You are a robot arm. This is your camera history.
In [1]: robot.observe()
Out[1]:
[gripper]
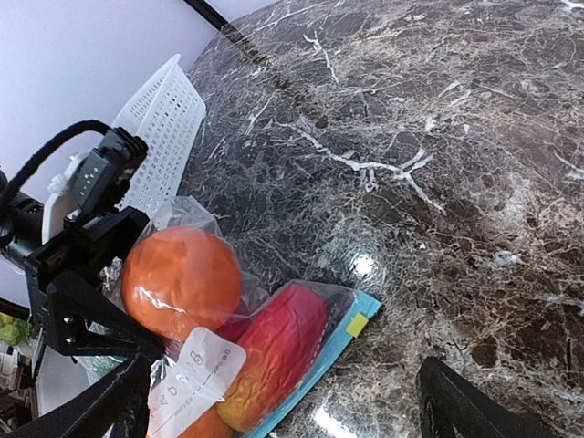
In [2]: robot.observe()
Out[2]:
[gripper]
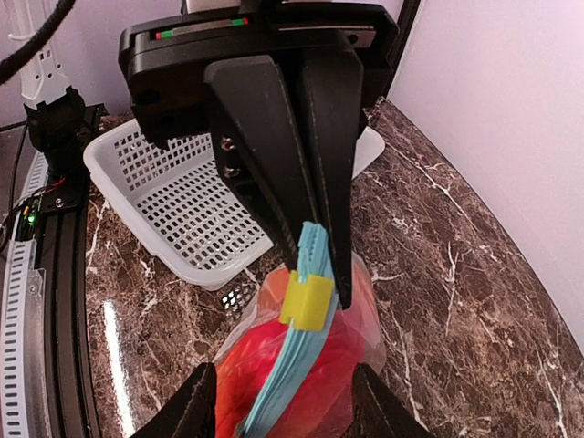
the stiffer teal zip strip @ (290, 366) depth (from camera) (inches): 3.1
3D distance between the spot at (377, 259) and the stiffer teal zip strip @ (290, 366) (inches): 14.5
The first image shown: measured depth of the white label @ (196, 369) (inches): 6.1
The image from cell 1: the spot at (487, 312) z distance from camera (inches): 5.7
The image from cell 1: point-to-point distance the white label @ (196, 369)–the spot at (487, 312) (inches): 6.5
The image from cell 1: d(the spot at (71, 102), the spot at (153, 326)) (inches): 29.5
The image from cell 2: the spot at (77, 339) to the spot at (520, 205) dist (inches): 29.6
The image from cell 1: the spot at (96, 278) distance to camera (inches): 8.1
